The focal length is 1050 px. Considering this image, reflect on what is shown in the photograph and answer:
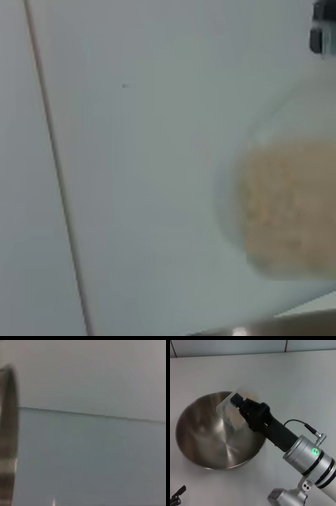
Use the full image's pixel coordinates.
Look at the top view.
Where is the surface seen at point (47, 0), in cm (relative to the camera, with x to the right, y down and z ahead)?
(-8.6, -11.8, 76.3)

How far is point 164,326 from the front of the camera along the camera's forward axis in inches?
32.02

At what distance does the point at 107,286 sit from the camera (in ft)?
2.547

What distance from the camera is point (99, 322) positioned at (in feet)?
2.520

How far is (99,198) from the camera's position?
0.779 m

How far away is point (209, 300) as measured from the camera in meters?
0.850

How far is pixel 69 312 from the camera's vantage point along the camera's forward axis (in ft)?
2.460

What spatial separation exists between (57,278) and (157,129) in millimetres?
153

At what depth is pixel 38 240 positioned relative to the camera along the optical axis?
2.416 feet

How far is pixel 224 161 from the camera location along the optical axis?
2.879ft

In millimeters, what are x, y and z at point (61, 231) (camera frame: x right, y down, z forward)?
(-77, 46, 752)

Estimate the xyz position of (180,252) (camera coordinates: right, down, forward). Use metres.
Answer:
(0.010, 0.067, 0.833)

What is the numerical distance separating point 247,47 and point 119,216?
0.689 feet

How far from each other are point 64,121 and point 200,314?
0.653ft

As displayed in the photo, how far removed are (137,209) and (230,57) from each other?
17.1 cm

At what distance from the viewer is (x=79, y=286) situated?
760 mm

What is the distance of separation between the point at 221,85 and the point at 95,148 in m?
0.151

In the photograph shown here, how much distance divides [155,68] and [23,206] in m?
0.171
